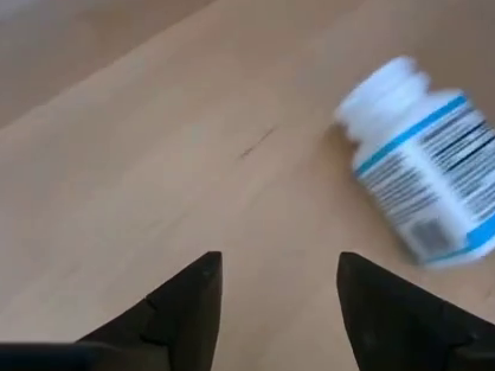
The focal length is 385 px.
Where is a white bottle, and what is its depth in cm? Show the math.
Pixel: (440, 177)
Opposite edges: (378, 206), (484, 118)
Apparent size = sqrt((484 - 378)**2 + (206 - 118)**2) = 138 px
Real size ~ 5.5 cm
Distance = focal length * real size / apparent size = 385 * 5.5 / 138 = 15.3 cm
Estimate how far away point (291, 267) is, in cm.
16.3
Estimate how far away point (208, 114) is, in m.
0.18
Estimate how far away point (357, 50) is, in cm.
20.2
